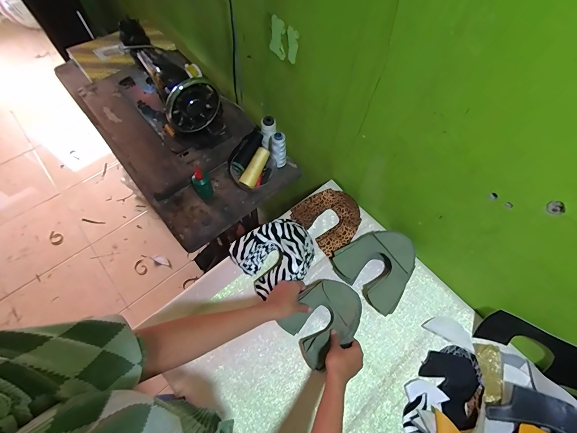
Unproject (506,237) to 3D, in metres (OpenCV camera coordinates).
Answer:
(0.368, 0.036, 0.482)

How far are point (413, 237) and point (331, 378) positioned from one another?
37.2cm

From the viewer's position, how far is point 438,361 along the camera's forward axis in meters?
0.607

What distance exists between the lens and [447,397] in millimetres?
579

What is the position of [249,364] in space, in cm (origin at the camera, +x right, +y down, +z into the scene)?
(-8.3, 31.1, 60.0)

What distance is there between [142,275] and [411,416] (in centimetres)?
127.9

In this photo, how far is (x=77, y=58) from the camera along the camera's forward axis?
0.956m

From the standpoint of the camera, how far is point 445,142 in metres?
0.465

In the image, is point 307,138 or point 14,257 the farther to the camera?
point 14,257

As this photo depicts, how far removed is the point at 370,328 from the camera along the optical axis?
0.639 m

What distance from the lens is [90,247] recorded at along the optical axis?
1.455 m

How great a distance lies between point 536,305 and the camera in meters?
0.525

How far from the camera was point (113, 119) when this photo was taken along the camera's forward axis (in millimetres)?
866

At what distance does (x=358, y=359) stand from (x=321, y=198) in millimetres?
381

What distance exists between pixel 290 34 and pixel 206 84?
21.9 cm

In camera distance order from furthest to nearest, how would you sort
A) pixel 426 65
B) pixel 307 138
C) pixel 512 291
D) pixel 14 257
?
pixel 14 257, pixel 307 138, pixel 512 291, pixel 426 65

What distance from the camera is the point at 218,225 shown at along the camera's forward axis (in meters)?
0.743

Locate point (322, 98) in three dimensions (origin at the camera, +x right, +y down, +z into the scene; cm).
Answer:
(7.9, -27.3, 66.2)

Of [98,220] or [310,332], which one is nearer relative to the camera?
[310,332]

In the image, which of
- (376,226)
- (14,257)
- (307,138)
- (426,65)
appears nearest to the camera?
(426,65)

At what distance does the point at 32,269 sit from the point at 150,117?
3.636 feet

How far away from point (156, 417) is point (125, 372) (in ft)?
0.259

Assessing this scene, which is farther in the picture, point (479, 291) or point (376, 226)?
point (376, 226)
